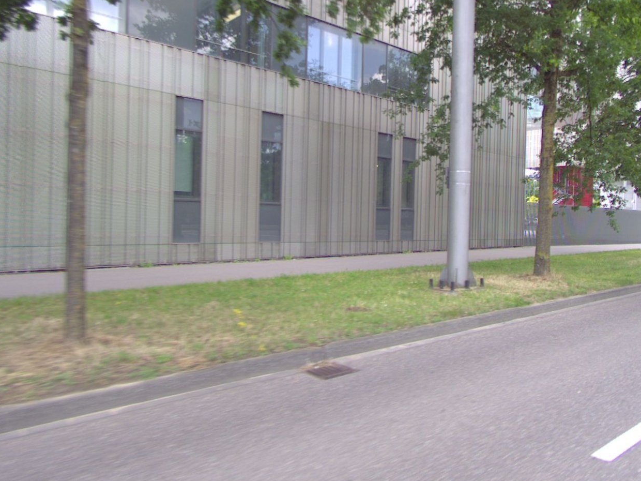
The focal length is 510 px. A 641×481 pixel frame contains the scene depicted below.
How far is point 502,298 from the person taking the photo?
879cm

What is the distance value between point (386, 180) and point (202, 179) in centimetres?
733

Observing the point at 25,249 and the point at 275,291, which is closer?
the point at 275,291

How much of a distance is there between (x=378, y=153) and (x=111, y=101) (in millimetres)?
9027

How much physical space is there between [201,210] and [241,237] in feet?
4.56

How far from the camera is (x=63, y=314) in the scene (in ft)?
24.0

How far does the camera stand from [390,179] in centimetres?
1825

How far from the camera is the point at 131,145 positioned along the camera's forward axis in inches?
489

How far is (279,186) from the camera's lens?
15.3 meters

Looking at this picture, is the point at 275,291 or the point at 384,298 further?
the point at 275,291

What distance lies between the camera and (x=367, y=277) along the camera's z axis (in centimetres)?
1179

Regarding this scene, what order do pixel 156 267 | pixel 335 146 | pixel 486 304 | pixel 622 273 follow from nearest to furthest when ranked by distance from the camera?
pixel 486 304 → pixel 156 267 → pixel 622 273 → pixel 335 146

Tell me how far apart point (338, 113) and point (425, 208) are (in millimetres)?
5240

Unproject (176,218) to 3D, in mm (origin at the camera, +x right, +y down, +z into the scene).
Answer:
(-3699, -558, 13299)

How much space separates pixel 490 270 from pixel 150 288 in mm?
8475

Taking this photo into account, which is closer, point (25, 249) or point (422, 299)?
point (422, 299)

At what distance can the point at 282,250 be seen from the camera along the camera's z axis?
50.5 ft

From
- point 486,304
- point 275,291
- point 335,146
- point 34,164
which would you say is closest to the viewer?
point 486,304

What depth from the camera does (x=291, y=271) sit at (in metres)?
12.3

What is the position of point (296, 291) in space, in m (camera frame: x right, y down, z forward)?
(-0.43, 0.88, 9.34)

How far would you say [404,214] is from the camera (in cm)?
1882

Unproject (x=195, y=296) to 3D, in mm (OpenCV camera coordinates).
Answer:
(-2095, 903, 8690)

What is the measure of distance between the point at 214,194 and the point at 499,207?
45.6ft
